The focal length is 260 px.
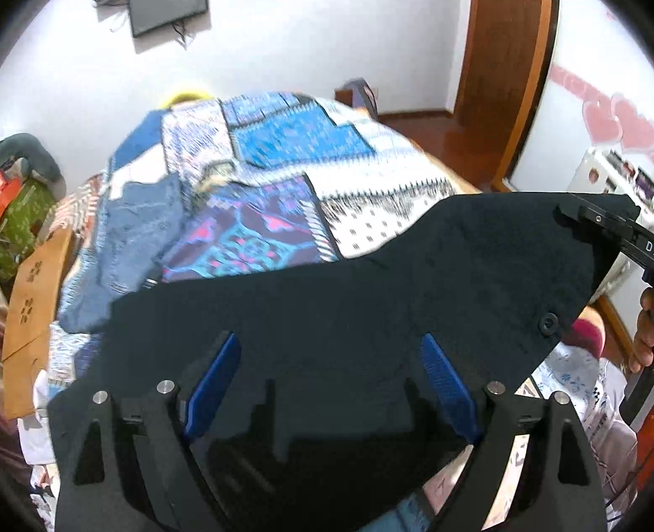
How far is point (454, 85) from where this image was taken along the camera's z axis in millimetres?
1639

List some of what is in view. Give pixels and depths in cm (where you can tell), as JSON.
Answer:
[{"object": "wooden door", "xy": [509, 57]}, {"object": "black button", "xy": [549, 322]}, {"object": "white cabinet", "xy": [610, 171]}, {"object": "cardboard box", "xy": [31, 297]}, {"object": "black pants", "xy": [371, 297], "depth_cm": 20.8}, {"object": "patchwork bedspread", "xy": [287, 162], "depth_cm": 40.1}]

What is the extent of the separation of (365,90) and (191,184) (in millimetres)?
1347

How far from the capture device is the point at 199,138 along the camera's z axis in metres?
0.502

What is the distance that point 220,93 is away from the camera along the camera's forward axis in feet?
3.645

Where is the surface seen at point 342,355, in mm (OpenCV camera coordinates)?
(11, 63, 175)

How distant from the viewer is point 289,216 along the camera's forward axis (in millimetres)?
316

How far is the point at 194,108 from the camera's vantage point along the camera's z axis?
1.796 ft

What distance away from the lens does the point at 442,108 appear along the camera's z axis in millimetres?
1867

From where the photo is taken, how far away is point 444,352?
0.291ft

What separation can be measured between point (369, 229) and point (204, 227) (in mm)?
202

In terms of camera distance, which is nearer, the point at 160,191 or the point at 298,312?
the point at 298,312

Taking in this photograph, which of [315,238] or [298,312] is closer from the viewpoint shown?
[298,312]

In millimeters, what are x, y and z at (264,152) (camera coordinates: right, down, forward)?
(-111, -200, 415)

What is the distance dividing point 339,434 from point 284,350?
71mm

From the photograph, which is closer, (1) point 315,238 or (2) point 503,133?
(1) point 315,238

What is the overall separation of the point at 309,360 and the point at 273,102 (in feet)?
2.158

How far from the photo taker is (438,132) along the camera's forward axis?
1.683m
